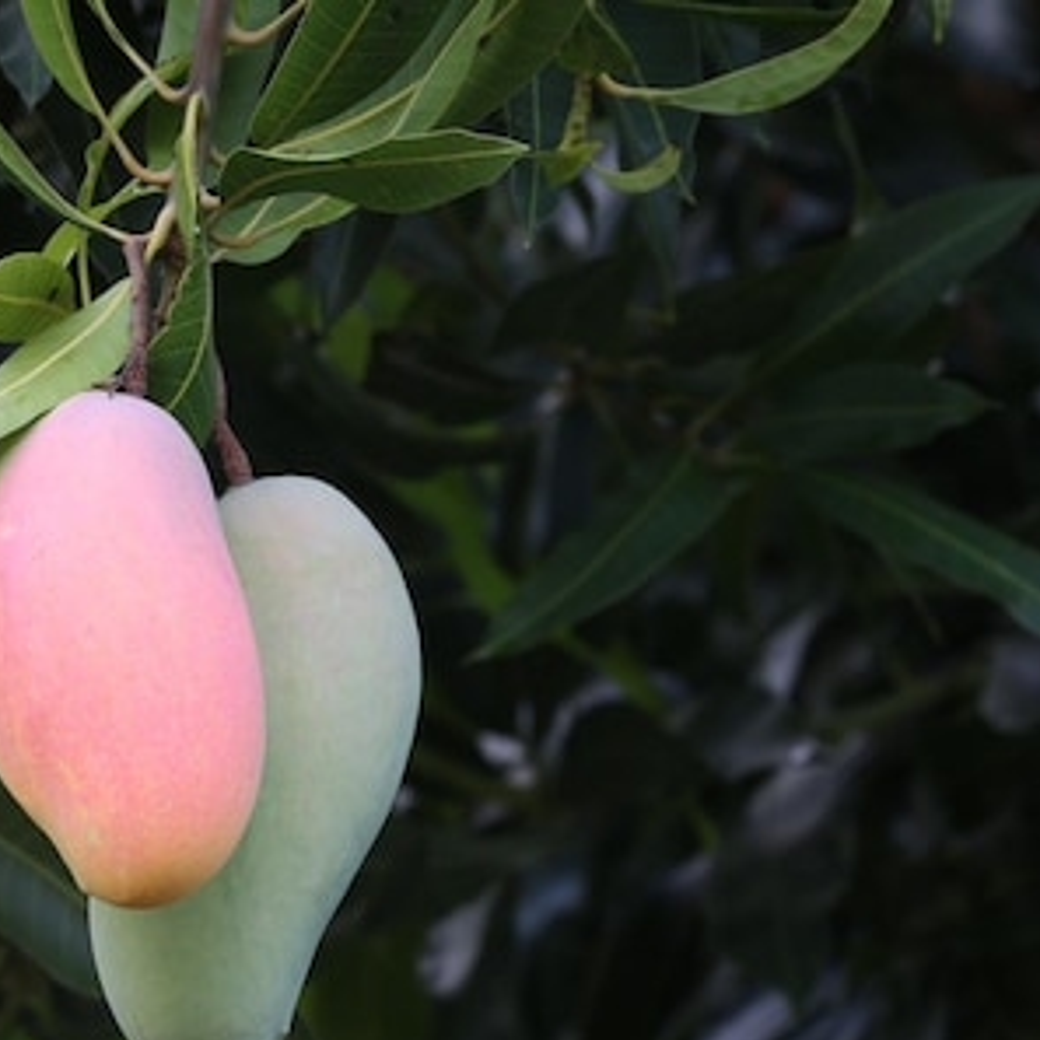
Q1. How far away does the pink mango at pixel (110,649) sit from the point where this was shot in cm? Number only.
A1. 109.5

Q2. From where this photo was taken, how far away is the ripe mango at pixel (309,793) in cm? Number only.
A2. 115.4

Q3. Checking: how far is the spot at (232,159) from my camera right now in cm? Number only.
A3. 122.5

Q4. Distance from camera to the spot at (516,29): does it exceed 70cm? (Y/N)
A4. Y

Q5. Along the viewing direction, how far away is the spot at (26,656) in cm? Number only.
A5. 110.4

